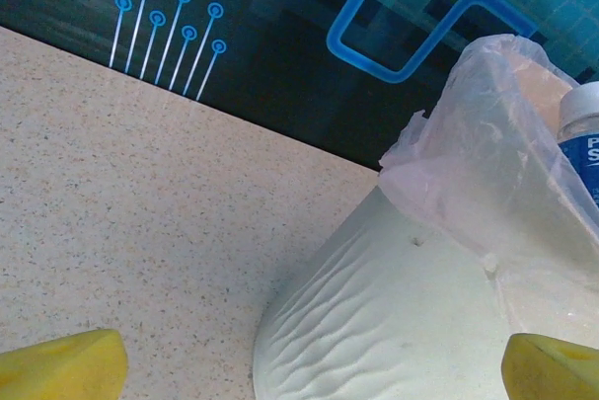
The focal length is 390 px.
> How far must the end effector travel sideways and vertically to aim directly at the blue-labelled bottle at (591, 108)?
13.9 centimetres to the right and 3.2 centimetres up
> Tell me the distance between the camera and the blue-labelled bottle at (591, 108).
19.1 centimetres
